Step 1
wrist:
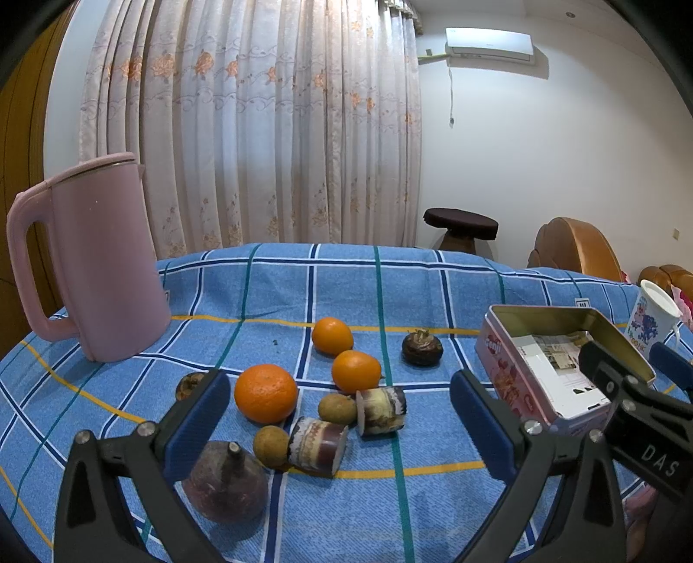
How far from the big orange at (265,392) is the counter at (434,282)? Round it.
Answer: approx. 22 cm
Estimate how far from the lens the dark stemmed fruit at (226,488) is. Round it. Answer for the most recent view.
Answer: approx. 9 cm
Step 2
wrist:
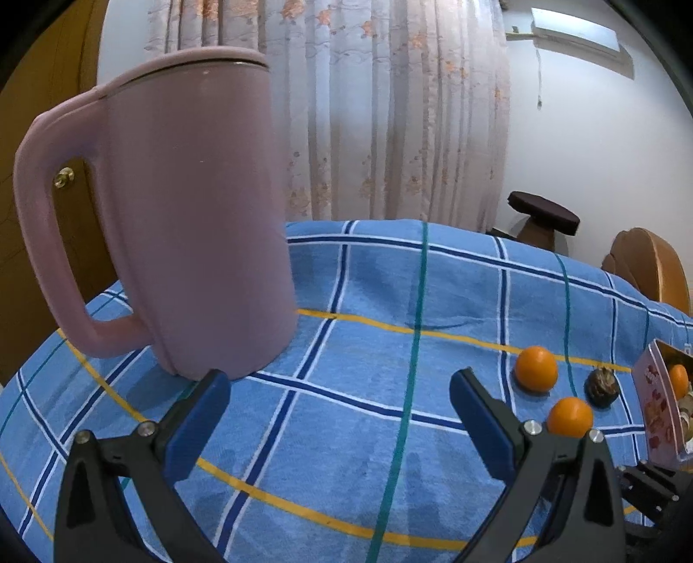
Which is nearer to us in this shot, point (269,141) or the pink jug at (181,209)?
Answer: the pink jug at (181,209)
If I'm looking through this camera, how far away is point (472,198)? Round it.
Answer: approx. 168 cm
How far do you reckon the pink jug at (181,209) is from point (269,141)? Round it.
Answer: approx. 7 cm
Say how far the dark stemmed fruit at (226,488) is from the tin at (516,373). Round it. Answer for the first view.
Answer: approx. 21 cm
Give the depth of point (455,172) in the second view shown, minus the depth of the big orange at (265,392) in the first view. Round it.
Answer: 121 cm
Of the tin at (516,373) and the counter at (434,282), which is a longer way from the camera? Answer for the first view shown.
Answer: the counter
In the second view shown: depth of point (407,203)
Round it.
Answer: approx. 117 cm
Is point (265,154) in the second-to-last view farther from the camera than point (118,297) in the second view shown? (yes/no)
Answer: yes
